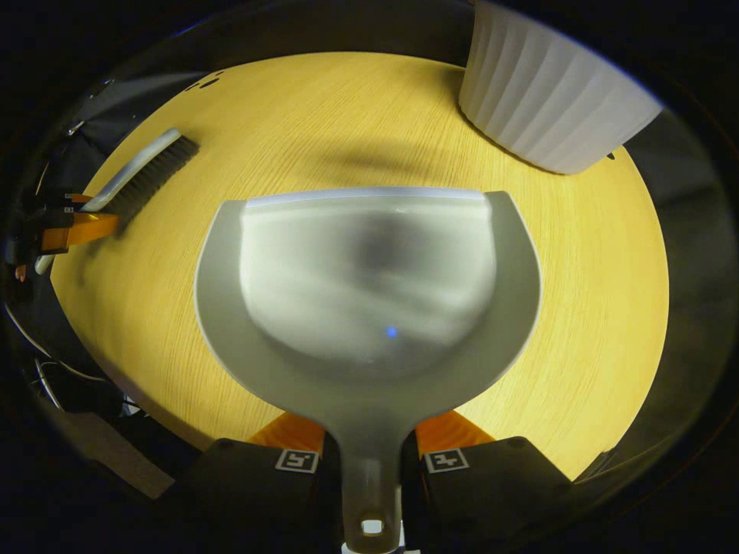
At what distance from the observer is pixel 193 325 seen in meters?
0.175

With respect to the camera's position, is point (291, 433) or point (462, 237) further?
point (462, 237)

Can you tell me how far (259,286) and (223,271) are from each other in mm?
29

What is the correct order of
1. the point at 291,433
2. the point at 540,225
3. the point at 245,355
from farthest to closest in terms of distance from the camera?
the point at 540,225 → the point at 245,355 → the point at 291,433

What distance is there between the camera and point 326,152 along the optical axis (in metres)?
0.218

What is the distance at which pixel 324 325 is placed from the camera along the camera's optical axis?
0.513 feet

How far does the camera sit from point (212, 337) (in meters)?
0.114

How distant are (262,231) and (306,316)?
0.259 ft

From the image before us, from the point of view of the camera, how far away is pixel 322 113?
238 mm

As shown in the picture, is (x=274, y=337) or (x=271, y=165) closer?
(x=274, y=337)

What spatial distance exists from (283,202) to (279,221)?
0.65 inches

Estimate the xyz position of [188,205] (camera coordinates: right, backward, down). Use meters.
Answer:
(-0.199, -0.206, -0.091)

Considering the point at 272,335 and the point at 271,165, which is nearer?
the point at 272,335

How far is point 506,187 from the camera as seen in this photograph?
20.5 centimetres

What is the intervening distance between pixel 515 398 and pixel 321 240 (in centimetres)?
21.2

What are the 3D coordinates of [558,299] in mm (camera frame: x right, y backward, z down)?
(173, -176, 22)

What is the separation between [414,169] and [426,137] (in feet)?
0.201

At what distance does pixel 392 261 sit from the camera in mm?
166

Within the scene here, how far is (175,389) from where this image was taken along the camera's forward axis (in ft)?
0.521

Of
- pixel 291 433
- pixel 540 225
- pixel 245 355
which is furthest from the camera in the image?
pixel 540 225

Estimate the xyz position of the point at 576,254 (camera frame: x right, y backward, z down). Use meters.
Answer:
(0.215, -0.187, -0.029)

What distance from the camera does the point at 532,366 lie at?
0.162 m

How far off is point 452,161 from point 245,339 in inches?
9.82
